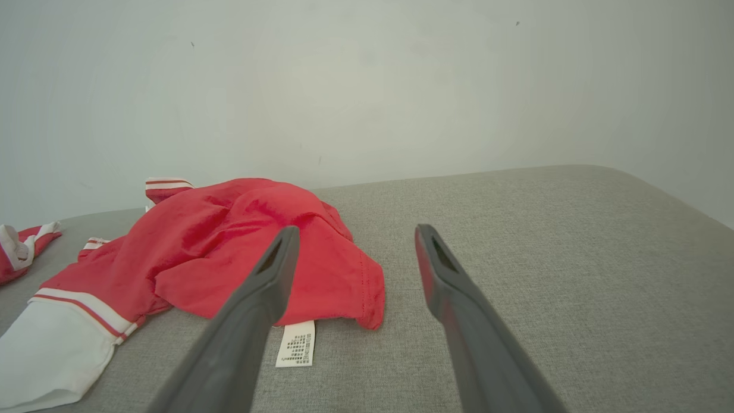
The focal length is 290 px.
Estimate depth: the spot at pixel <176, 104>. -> 59.5 centimetres.
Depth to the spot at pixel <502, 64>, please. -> 52.8 centimetres.
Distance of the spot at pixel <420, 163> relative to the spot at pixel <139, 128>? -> 60.2 centimetres.
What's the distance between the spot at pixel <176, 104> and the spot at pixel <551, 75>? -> 72.1 centimetres.
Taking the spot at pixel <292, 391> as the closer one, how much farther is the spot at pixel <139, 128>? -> 44.0 centimetres.
